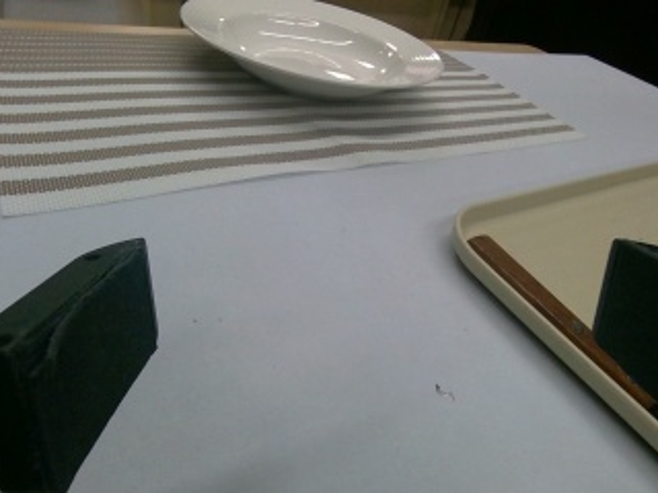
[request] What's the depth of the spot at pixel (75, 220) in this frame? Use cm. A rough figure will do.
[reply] Approximately 19 cm.
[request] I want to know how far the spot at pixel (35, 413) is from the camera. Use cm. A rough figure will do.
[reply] 5 cm or so.
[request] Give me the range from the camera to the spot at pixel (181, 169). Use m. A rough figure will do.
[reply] Approximately 0.24 m.
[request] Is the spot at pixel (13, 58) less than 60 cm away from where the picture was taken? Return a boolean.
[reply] True
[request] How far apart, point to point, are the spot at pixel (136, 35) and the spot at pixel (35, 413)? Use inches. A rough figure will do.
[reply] approx 16 in
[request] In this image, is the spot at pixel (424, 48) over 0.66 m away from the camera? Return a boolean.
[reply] False
